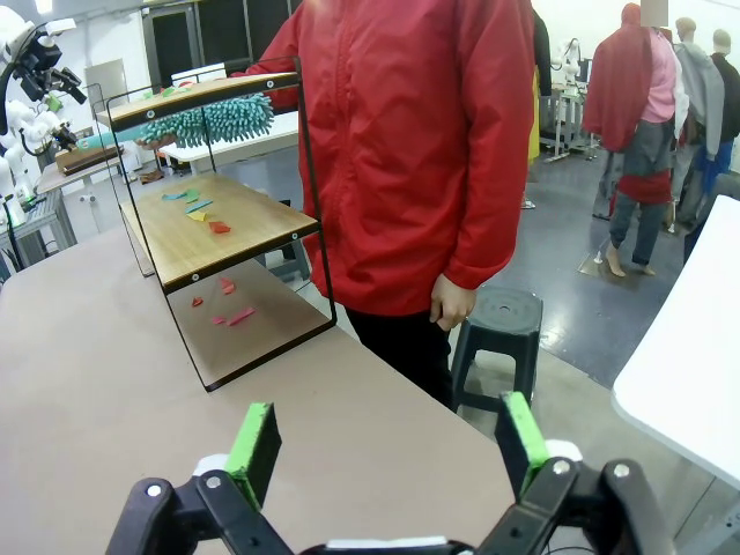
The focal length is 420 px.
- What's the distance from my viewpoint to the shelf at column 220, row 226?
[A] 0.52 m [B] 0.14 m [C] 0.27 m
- [A]
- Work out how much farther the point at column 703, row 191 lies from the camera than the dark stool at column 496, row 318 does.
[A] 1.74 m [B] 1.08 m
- [B]
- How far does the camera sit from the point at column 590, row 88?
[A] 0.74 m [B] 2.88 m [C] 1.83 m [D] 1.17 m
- [C]
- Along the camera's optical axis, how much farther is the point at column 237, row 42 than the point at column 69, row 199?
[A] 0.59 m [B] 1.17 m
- [B]
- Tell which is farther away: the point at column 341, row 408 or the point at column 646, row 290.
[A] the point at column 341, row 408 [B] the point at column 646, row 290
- [B]
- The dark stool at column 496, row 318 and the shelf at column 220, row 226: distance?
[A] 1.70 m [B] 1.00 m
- [B]
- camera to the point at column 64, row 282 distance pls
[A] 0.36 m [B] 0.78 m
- [B]
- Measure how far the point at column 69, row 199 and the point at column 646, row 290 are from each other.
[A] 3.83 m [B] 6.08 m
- [B]
